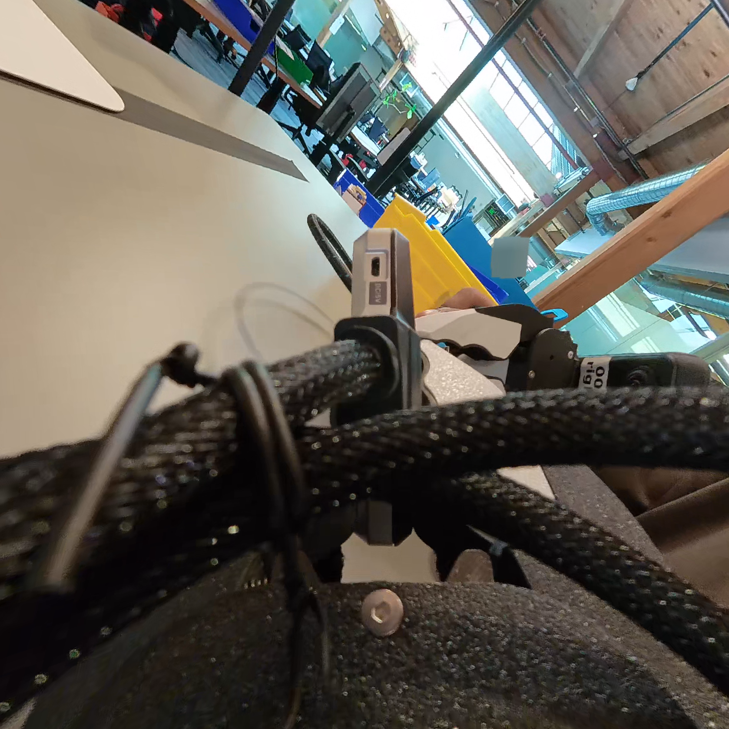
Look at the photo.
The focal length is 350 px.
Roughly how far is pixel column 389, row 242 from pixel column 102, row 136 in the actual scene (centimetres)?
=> roughly 28.2 cm
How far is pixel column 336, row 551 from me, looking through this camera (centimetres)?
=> roughly 17.7 cm
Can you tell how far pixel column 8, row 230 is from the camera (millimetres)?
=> roughly 171 mm
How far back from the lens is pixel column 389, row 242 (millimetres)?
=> roughly 109 mm
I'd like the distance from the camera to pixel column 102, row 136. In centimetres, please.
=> roughly 27.0 cm
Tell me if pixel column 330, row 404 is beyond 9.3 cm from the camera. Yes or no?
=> no
